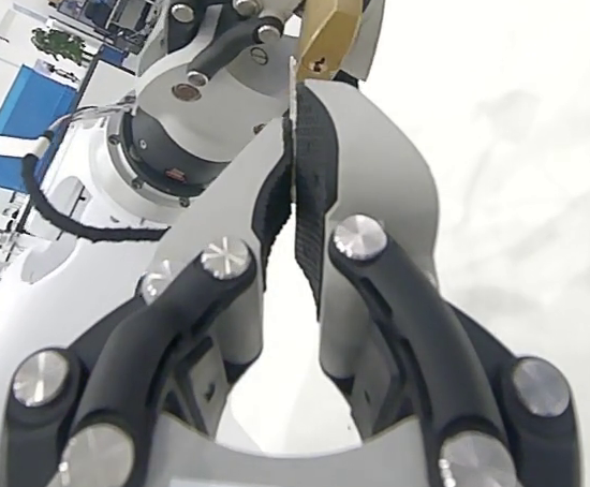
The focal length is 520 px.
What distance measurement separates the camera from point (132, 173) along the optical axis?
24.5 centimetres

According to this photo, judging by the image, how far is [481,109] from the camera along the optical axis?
0.377 meters

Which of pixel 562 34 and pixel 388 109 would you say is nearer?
pixel 562 34

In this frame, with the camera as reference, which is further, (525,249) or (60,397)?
(525,249)

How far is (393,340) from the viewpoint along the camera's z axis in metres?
0.082

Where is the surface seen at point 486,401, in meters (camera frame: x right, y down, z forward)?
(0.025, 0.019, 0.073)

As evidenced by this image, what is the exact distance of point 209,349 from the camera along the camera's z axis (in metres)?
0.086

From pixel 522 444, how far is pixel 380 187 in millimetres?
44

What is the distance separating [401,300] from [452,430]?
0.019 m

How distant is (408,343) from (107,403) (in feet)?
0.136

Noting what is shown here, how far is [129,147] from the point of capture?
0.239m

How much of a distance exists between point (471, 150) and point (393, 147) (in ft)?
1.003

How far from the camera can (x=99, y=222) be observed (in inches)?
10.46

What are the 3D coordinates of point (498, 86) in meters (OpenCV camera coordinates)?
(0.153, -0.115, 0.368)

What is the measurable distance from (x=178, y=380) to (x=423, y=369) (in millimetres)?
34

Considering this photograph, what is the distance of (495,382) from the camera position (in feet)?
0.263

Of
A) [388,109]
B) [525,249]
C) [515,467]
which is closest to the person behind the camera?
[515,467]

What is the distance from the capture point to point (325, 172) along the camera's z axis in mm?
102

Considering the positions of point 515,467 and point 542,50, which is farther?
point 542,50

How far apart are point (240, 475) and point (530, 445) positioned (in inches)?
1.44

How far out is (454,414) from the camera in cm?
7.1

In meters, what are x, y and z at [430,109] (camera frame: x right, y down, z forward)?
(0.118, -0.113, 0.425)

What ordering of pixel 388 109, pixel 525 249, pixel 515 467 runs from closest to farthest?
pixel 515 467 → pixel 525 249 → pixel 388 109
